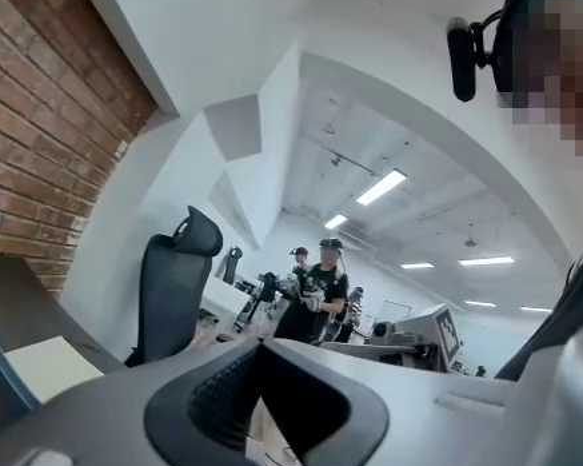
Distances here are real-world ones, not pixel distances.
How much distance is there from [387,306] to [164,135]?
5.227 meters

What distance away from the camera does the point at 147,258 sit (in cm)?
48.0

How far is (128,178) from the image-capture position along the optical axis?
0.541 metres

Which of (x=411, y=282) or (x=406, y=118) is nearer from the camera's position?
(x=406, y=118)

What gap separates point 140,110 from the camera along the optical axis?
53.1 centimetres

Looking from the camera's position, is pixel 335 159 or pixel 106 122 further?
pixel 335 159

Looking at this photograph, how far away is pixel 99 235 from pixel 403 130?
9.136 ft

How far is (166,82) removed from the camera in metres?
0.452

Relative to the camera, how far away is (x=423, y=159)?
2.339 metres

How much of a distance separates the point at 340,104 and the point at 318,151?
99.9 cm

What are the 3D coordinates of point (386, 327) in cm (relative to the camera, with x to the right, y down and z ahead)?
(11.6, 11.1, 22.2)

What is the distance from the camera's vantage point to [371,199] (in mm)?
3270

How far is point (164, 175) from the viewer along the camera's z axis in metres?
0.588

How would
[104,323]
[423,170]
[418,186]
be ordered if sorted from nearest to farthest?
[104,323] < [423,170] < [418,186]

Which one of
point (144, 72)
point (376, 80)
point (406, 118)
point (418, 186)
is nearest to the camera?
point (144, 72)

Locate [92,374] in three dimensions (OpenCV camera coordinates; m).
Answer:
(-0.333, 0.246, 0.195)

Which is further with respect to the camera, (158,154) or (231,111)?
(231,111)

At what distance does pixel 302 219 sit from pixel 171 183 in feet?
14.410

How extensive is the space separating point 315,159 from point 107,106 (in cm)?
319.8

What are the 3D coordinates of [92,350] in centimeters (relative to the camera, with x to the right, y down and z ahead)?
(-38.5, 23.4, 24.3)

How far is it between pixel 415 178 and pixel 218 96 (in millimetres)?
2920

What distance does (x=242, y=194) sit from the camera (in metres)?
1.620

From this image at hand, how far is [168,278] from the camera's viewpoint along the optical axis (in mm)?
598
